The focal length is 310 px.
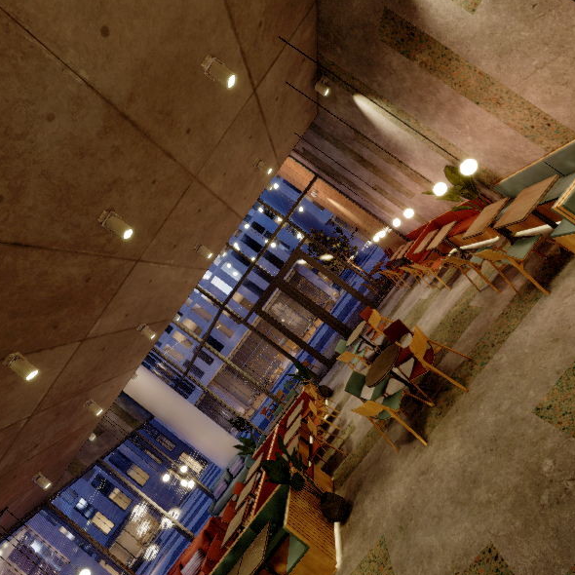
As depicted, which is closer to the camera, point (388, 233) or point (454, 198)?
point (454, 198)

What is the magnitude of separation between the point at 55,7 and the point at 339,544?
588 cm

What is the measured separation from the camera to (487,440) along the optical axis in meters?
3.01

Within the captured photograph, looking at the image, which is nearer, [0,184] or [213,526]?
[0,184]

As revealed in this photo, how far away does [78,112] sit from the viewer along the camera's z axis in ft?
8.35

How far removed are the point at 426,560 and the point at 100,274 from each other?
15.5 ft

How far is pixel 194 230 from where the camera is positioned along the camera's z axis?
5.69 meters

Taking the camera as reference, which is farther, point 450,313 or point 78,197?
point 450,313

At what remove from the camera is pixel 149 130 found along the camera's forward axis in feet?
10.8

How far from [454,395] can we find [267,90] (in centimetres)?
508

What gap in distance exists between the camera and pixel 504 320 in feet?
13.3

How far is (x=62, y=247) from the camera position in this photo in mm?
3289

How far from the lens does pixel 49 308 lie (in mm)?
3699

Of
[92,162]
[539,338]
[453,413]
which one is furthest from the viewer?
[453,413]

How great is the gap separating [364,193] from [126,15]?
8.46 m

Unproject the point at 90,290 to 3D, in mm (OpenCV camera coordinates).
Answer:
(-2621, 47, 4162)

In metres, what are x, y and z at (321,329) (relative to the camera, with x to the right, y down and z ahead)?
(2.94, 3.71, 27.14)

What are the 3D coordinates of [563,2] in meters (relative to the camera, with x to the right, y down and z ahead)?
(2.39, -2.46, 2.71)

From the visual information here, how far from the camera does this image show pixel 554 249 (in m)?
4.10

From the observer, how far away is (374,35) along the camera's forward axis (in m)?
4.33

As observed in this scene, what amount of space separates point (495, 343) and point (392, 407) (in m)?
1.53

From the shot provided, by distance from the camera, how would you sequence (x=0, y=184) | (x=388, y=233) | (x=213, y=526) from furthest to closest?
(x=388, y=233), (x=213, y=526), (x=0, y=184)

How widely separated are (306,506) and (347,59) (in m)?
6.83
